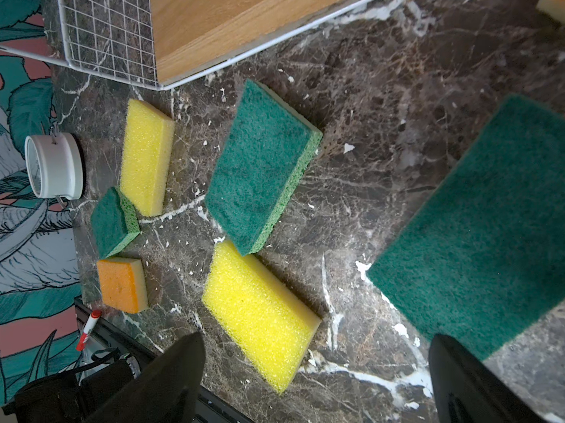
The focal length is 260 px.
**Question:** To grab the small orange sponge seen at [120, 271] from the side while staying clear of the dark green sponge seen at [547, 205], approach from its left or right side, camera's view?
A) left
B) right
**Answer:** A

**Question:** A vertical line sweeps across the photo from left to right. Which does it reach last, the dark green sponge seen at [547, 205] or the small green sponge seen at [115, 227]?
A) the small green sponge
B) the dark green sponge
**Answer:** B

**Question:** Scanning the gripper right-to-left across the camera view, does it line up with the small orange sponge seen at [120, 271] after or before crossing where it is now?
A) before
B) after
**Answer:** B

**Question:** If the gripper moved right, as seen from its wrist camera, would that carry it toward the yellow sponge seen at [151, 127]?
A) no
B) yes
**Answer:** A

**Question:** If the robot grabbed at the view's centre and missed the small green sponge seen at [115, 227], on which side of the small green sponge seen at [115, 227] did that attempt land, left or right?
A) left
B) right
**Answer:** B

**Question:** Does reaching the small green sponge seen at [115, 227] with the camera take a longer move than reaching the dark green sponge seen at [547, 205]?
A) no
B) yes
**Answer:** B

